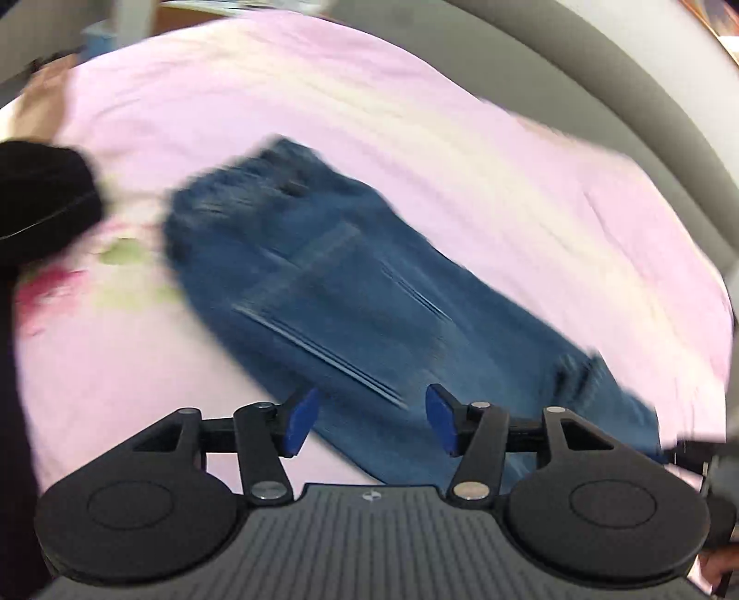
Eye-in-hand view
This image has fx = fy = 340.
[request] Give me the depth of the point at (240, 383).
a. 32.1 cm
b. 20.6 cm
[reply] b
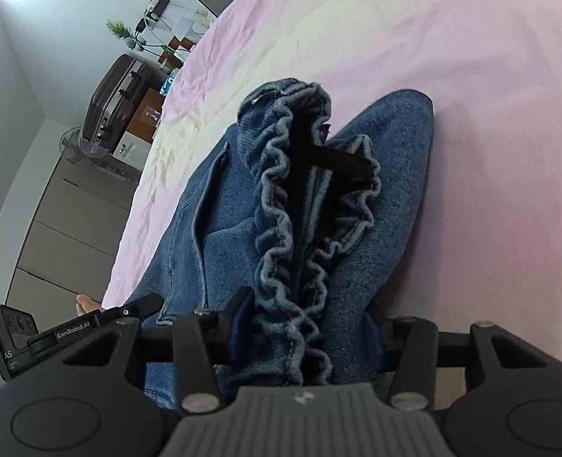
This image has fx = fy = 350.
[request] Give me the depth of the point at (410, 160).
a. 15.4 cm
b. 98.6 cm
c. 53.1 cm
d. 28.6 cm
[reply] a
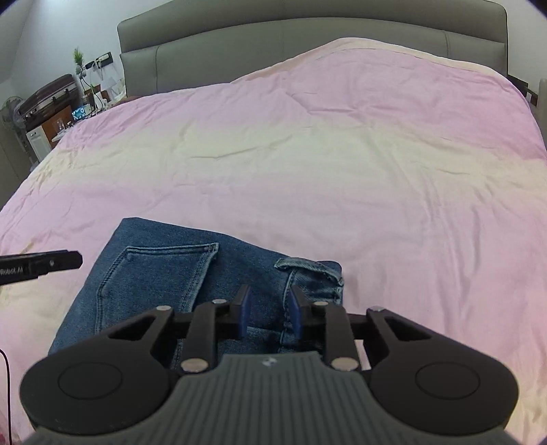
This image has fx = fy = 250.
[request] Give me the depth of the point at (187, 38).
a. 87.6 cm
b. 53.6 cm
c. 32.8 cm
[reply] a
